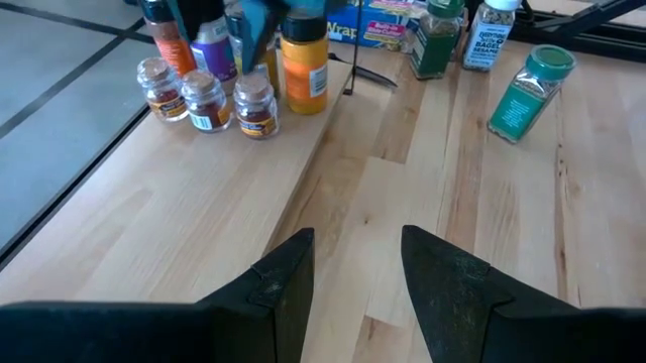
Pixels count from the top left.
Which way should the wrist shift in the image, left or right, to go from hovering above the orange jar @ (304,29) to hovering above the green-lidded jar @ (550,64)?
right

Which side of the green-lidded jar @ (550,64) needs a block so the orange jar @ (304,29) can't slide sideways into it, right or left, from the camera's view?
left

